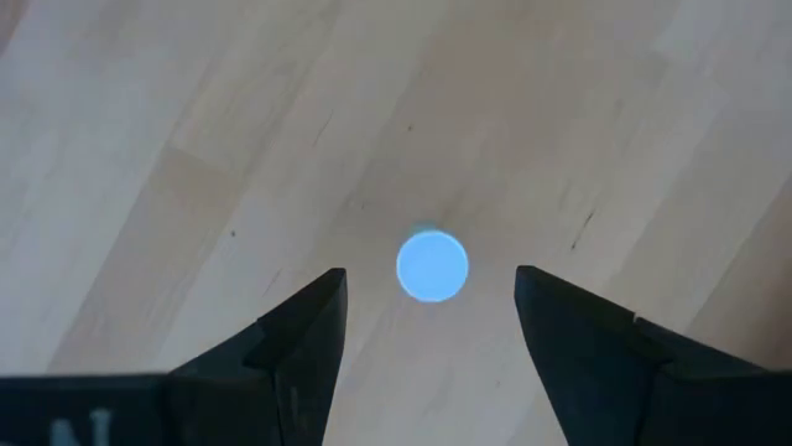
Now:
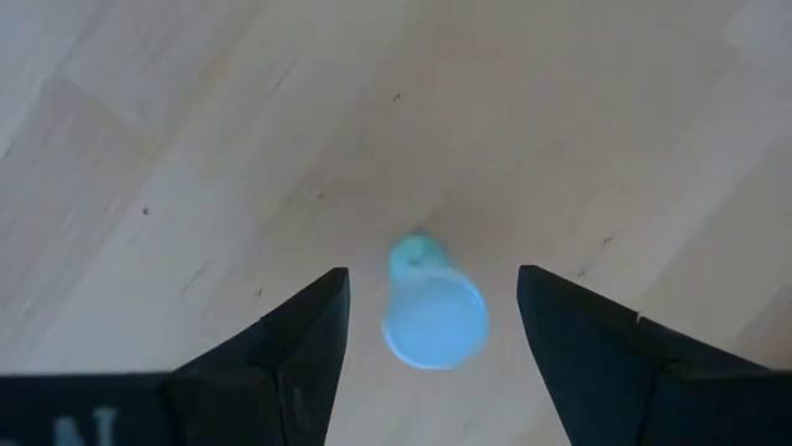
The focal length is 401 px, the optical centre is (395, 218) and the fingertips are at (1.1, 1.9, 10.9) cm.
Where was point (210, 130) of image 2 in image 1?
[278, 167]
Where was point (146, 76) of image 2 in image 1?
[231, 133]
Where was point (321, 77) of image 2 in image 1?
[355, 119]
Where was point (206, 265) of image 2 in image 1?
[280, 270]
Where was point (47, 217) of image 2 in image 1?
[164, 246]
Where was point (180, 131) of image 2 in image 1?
[256, 171]
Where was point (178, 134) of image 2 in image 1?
[255, 173]
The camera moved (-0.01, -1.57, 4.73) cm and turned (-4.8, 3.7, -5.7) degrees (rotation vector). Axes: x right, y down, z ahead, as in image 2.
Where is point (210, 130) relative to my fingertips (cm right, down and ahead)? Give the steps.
Same point in image 1: (278, 167)
Lens distortion: small
Without the rotation = (278, 167) rotated by (4.8, -3.7, 5.7) degrees = (255, 118)
Parallax in x = 255 - 210 = 45 px
Pixels from centre = 255 - 395 = -140 px
Depth = (focal length × move right - pixels from centre × move ahead) / parallax = (401 × (-0.01) - (-140) × 4.73) / 45 = (-4.01 - (-662.2)) / 45 = 658.19 / 45 = 14.6 cm
Right of the camera = (x - centre x) × depth / focal length = (210 - 395) × 14.6 / 401 = -6.7 cm
Down from the camera = (y - centre y) × depth / focal length = (130 - 218) × 14.6 / 401 = -3.2 cm
Offset = (right, down, depth) - fingertips = (-6.7, -3.2, 14.6) - (1.1, 1.9, 10.9) = (-7.8, -5.1, 3.7) cm
Between the fingers? no
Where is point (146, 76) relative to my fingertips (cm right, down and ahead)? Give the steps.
Same point in image 1: (231, 133)
Lens distortion: small
Without the rotation = (231, 133) rotated by (4.8, -3.7, 5.7) degrees = (207, 76)
Parallax in x = 207 - 146 = 61 px
Pixels from centre = 207 - 395 = -188 px
Depth = (focal length × move right - pixels from centre × move ahead) / parallax = (401 × (-0.01) - (-188) × 4.73) / 61 = (-4.01 - (-889.24)) / 61 = 885.23 / 61 = 14.5 cm
Right of the camera = (x - centre x) × depth / focal length = (146 - 395) × 14.5 / 401 = -9.0 cm
Down from the camera = (y - centre y) × depth / focal length = (76 - 218) × 14.5 / 401 = -5.1 cm
Offset = (right, down, depth) - fingertips = (-9.0, -5.1, 14.5) - (1.1, 1.9, 10.9) = (-10.1, -7.0, 3.6) cm
Between the fingers? no
